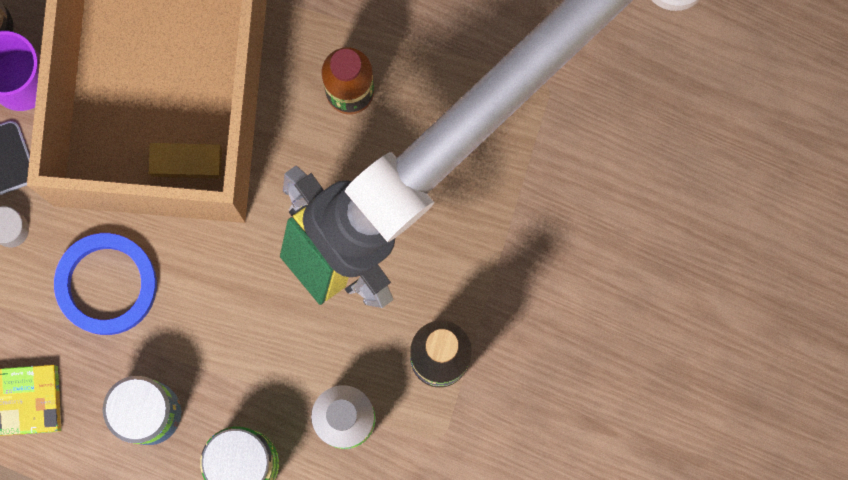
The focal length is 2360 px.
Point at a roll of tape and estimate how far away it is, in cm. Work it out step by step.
Pixel: (73, 261)
Endpoints: (54, 284), (156, 284)
Apparent size = 156 - 54 = 102 px
True size ≈ 10.5 cm
Distance from the camera = focal length × true size / apparent size = 2360 × 10.5 / 102 = 242.9 cm
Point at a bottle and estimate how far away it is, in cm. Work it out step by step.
Pixel: (348, 80)
Endpoints: (324, 84), (372, 76)
Apparent size = √((372 - 324)² + (84 - 76)²) = 49 px
True size ≈ 4.9 cm
Distance from the camera = focal length × true size / apparent size = 2360 × 4.9 / 49 = 236.0 cm
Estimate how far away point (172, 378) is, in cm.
243.1
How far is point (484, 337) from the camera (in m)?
2.44
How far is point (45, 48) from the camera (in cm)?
229.4
